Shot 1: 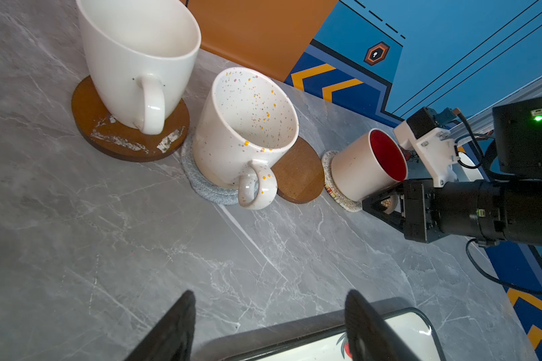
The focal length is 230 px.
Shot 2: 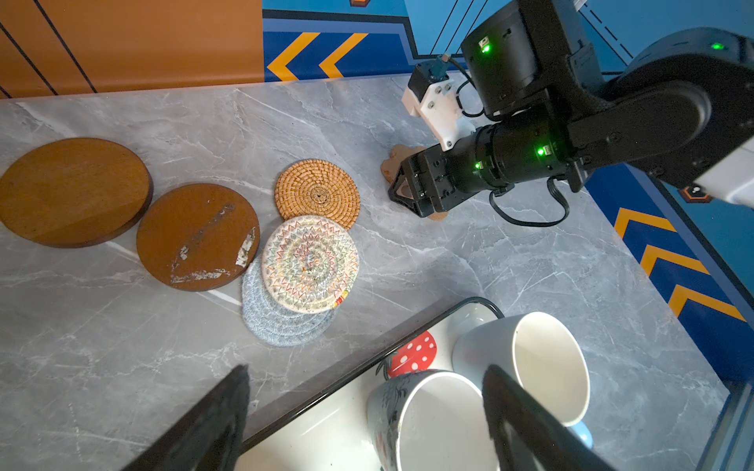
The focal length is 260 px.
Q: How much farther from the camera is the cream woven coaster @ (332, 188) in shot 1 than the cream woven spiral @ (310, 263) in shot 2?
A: 67 mm
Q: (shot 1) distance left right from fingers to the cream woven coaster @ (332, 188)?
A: 100 mm right
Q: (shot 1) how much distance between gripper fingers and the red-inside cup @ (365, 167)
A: 266 mm
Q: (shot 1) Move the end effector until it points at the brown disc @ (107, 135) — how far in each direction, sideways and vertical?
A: 156 mm left; 22 mm up
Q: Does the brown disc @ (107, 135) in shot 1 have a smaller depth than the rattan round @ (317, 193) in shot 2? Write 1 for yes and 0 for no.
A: 1
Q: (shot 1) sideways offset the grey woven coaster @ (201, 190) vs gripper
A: 74 mm left
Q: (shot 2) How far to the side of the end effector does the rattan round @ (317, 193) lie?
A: 59 mm left
